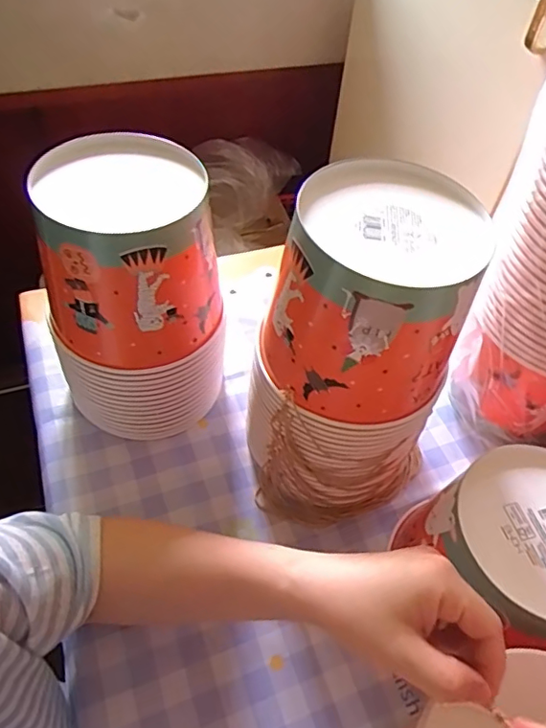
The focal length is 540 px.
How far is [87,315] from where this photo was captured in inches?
16.64

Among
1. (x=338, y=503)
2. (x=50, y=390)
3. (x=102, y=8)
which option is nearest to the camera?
(x=338, y=503)

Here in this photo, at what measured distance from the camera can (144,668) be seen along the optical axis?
426 mm

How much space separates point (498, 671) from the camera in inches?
10.73

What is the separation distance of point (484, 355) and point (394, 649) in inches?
12.41

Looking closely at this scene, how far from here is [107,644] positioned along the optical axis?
434 mm

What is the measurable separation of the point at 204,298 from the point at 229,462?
0.581 ft

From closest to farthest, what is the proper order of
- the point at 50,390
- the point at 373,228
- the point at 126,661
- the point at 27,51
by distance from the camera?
the point at 373,228
the point at 126,661
the point at 50,390
the point at 27,51

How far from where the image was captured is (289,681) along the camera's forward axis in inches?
16.89

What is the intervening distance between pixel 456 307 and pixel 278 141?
0.963 m

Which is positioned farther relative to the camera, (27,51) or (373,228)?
(27,51)

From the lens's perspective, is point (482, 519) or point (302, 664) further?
point (302, 664)

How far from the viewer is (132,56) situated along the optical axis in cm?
98.7

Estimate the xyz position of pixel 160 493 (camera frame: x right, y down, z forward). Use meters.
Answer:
(-0.106, 0.122, 0.513)

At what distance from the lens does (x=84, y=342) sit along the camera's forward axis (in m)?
0.449

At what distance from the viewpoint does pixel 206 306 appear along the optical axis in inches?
18.11

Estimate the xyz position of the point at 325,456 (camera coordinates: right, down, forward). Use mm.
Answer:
(43, 77, 451)

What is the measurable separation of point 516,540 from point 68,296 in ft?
1.234

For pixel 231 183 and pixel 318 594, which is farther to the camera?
pixel 231 183

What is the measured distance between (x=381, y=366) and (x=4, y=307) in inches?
35.32

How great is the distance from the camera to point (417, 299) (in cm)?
32.3

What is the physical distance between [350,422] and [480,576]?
0.447 feet

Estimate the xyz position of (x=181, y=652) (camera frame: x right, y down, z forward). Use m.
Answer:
(-0.073, 0.231, 0.435)
